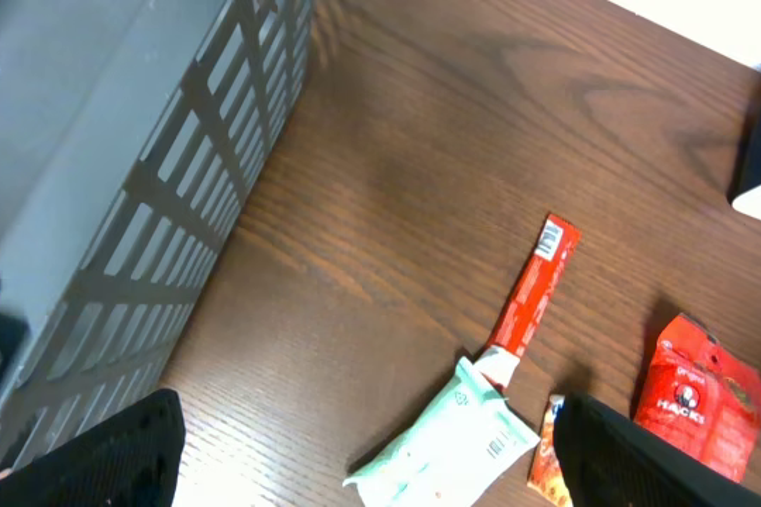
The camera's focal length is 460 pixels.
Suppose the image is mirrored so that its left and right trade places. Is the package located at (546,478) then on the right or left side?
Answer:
Left
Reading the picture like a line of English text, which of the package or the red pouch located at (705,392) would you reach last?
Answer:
The red pouch
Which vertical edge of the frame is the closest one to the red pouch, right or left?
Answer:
Right
